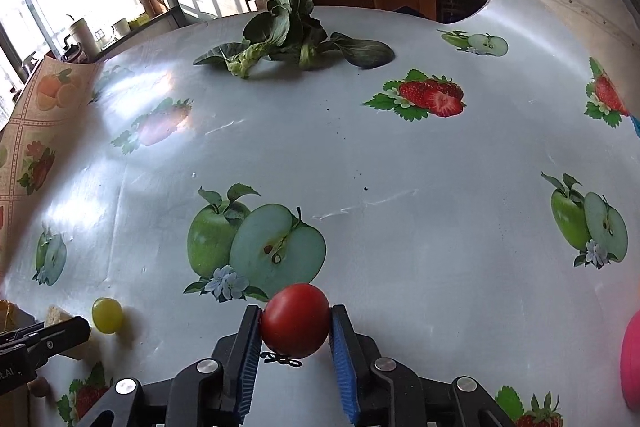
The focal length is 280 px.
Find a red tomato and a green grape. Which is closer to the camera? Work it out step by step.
Red tomato: at (297, 317), depth ≈ 10.4 cm
Green grape: at (107, 315), depth ≈ 15.1 cm
Depths: 10.4 < 15.1
Closer to the camera: red tomato
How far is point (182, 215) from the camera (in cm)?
18.6
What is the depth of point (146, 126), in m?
0.238
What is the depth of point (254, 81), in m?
0.239
